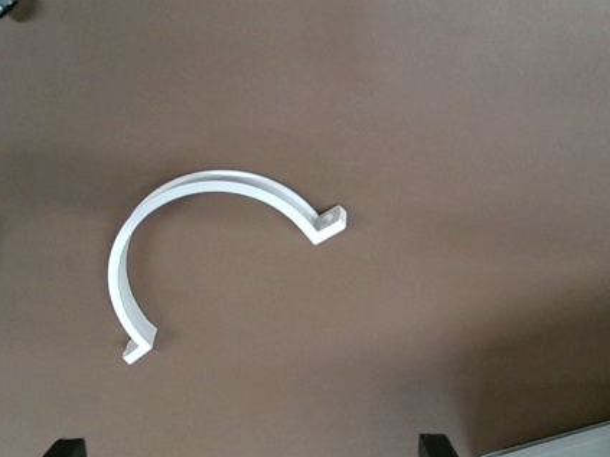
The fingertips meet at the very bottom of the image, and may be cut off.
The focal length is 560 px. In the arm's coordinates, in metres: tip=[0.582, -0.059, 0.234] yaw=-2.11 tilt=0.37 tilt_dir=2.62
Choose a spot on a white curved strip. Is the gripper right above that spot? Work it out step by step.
White curved strip: at (247, 185)
Where the gripper would land: (272, 170)
Gap right in the image ~ -0.016 m
Gap up in the image ~ -0.004 m
Image right, in the arm's axes = (cos(yaw), sin(yaw)) = (cos(-2.11), sin(-2.11)) = (-0.513, -0.858)
Image up, in the arm's axes = (-sin(yaw), cos(yaw)) = (0.858, -0.513)
Move = gap right * image right + gap up * image up = -0.016 * (-0.513, -0.858) + (-0.004) * (0.858, -0.513) = (0.005, 0.016) m
Goal = tip + move = (0.582, -0.059) + (0.005, 0.016) = (0.587, -0.043) m
Distance to move = sqrt(0.005**2 + 0.016**2) = 0.017 m
Lined up (within 0.02 m)? 0.017 < 0.02, so yes
